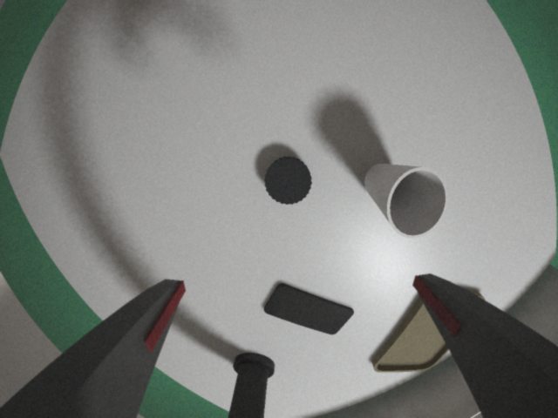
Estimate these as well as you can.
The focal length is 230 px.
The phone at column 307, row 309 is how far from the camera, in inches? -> 14.0 inches.
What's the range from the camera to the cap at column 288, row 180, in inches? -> 10.8 inches.
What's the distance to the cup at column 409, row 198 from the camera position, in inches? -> 10.0 inches.
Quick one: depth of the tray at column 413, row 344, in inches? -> 15.3 inches.
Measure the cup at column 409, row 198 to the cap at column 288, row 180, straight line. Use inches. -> 6.0 inches.
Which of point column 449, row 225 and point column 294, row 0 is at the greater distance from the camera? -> Point column 449, row 225.
